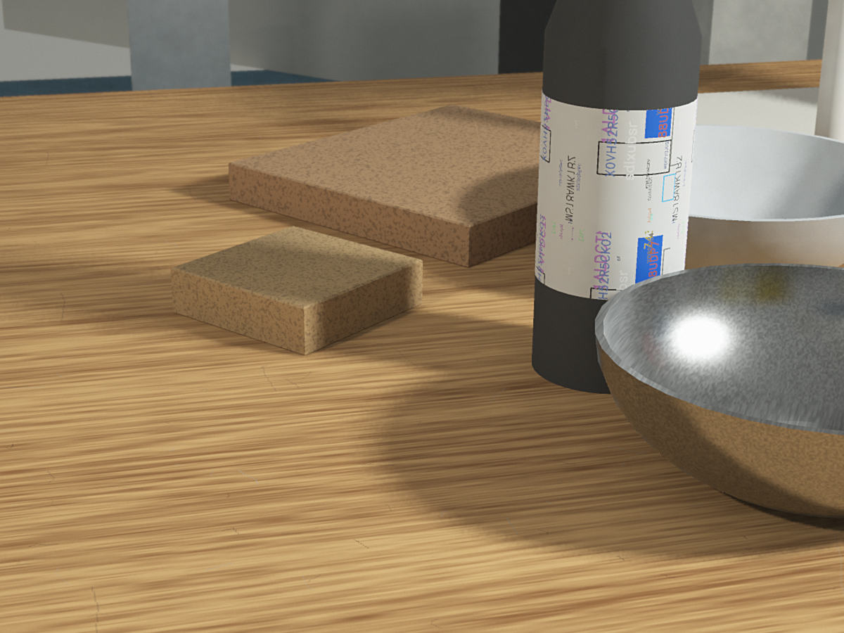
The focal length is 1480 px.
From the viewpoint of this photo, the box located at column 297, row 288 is 0.637m away.
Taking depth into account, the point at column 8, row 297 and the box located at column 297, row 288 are 0.147m apart.
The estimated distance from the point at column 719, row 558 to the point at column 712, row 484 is 0.027m.
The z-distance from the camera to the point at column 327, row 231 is 0.783m.
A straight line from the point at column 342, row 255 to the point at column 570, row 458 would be 0.185m long.
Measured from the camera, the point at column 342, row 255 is 0.678m away.
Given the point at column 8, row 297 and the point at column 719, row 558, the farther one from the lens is the point at column 8, row 297.
